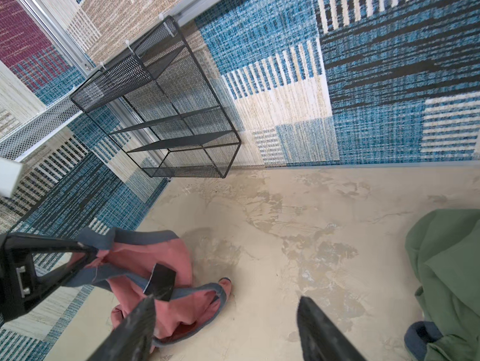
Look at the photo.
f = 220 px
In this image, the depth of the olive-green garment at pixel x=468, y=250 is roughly 22.1 centimeters.
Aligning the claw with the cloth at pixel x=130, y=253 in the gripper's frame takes 11.8 centimeters left and 10.4 centimeters down.
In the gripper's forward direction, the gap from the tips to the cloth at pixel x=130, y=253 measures 14.9 centimeters.
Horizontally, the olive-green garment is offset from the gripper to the right.
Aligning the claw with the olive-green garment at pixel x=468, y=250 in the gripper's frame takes 25.2 centimeters right and 6.5 centimeters down.
